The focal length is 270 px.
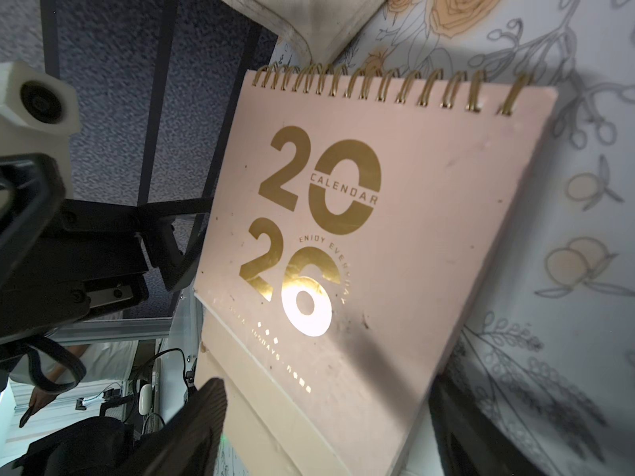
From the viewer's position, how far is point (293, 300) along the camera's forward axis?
5.10 inches

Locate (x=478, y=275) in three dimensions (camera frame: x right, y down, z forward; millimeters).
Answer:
(50, 11, 82)

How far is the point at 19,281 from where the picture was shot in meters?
0.12

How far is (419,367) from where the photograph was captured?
0.300 feet

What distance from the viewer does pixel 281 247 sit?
13.6cm

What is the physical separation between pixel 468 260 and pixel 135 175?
44.1cm

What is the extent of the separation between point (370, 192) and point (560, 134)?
2.32 inches

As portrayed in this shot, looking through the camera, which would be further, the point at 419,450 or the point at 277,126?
the point at 277,126

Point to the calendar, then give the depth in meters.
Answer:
(372, 248), 0.104 meters

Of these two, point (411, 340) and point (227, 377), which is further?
point (227, 377)

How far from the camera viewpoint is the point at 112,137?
345 millimetres

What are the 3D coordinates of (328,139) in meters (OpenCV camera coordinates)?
(0.005, -0.041, 0.120)

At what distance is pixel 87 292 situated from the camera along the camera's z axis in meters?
0.15

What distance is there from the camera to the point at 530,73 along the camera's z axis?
0.09 metres

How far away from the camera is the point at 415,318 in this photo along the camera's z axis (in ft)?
0.30

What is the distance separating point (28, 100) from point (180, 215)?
9.3cm

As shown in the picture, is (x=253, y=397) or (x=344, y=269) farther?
(x=253, y=397)
